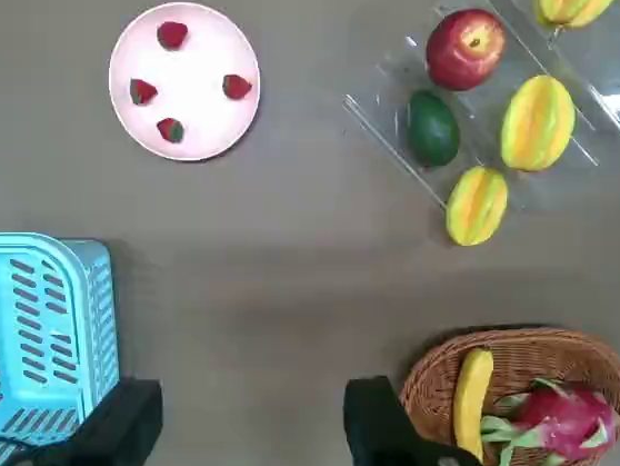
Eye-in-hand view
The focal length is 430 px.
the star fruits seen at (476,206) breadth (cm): 7.1
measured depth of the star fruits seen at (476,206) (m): 0.538
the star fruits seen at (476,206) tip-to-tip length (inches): 4.1
